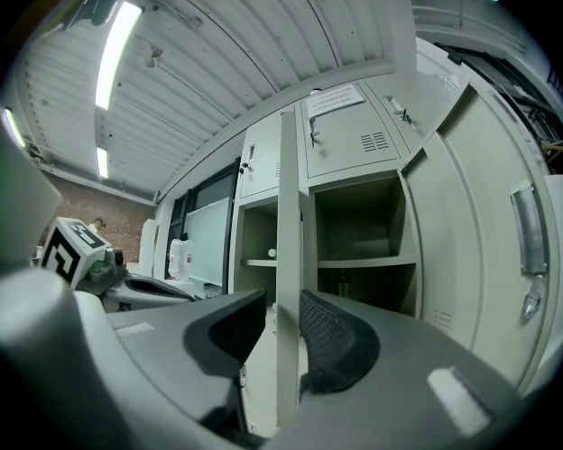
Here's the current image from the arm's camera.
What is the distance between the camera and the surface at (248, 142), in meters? 0.598 meters
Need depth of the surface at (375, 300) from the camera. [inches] 20.1 inches
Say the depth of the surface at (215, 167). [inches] 82.4 inches
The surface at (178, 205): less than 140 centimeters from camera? no
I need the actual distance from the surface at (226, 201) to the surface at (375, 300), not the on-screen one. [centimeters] 202.4 centimeters
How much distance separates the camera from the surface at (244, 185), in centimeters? 53.4 centimeters
